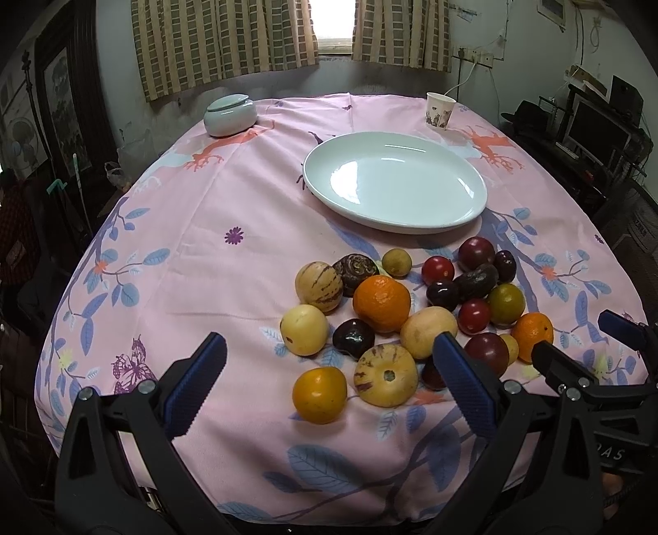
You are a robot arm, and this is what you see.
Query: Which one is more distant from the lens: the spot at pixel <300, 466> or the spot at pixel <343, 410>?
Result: the spot at pixel <343, 410>
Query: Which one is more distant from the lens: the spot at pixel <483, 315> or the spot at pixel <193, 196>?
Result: the spot at pixel <193, 196>
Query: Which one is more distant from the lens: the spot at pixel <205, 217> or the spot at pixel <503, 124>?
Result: the spot at pixel <503, 124>
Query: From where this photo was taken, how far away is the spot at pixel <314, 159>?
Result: roughly 34.4 centimetres
